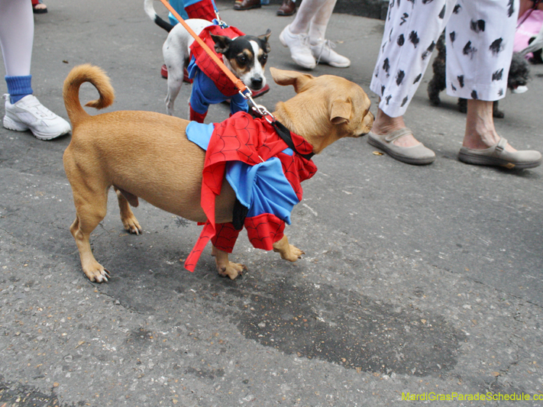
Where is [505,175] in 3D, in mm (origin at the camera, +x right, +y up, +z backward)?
(2025, 245, -3269)

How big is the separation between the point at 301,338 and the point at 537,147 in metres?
3.39

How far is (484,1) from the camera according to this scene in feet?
9.27

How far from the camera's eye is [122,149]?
1.74 meters

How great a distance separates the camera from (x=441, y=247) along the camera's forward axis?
2.40 metres

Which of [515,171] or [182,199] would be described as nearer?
[182,199]

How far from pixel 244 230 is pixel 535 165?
2552 millimetres

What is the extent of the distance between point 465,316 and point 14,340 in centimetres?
207

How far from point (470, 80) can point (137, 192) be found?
109 inches

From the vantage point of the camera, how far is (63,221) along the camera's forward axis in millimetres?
2393

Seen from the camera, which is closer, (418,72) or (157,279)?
(157,279)

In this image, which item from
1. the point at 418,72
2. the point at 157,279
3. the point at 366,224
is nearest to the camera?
the point at 157,279

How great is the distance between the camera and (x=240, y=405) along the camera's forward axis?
147cm

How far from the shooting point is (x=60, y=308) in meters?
1.82

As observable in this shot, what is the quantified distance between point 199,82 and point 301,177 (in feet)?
4.43

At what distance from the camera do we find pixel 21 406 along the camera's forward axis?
1.41m

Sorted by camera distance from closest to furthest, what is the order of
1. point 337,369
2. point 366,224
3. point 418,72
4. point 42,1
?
point 337,369
point 366,224
point 418,72
point 42,1

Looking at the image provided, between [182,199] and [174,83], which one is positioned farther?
[174,83]

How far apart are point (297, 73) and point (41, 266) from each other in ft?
5.51

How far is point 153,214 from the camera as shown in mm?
2582

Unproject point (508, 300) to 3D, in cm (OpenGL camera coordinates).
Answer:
(126, -52, -202)

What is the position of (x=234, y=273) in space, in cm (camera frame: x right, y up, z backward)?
(-20, -38, -208)

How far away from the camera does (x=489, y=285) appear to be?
2.11 meters
